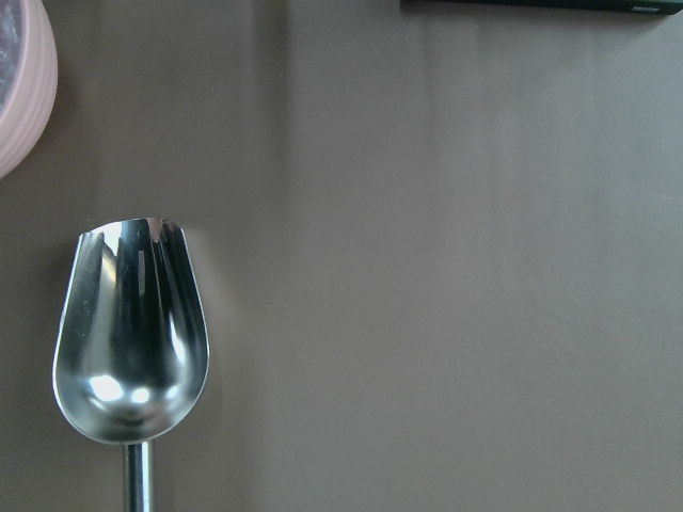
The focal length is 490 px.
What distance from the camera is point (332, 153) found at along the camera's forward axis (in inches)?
13.91

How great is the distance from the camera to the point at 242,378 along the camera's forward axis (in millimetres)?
345

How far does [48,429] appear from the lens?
1.099 feet

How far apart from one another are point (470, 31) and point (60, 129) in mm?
302

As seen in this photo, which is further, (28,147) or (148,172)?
(148,172)

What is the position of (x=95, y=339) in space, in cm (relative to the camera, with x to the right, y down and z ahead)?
(-15.9, 5.5, 31.8)

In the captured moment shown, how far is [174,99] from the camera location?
13.82 inches

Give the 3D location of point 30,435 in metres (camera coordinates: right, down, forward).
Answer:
(-0.213, 0.124, 0.334)

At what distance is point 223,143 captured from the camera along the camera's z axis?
0.35 metres

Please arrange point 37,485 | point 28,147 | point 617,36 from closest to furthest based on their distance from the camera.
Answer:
1. point 28,147
2. point 37,485
3. point 617,36

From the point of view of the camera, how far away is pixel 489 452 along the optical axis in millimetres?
349

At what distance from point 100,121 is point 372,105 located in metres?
0.19

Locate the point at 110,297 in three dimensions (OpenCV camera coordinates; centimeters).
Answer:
(-15.3, 2.8, 32.4)

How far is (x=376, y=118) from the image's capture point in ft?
1.17

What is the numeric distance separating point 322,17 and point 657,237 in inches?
11.48

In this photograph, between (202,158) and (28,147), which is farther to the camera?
(202,158)

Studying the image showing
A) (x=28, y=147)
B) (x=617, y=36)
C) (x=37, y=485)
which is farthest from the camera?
(x=617, y=36)

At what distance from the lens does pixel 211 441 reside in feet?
1.12

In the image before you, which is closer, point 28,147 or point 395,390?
point 28,147

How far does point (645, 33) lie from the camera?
365 millimetres

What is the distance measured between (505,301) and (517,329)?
2.1 centimetres

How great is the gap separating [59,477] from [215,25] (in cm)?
33.3

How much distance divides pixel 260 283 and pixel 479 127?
19.3cm
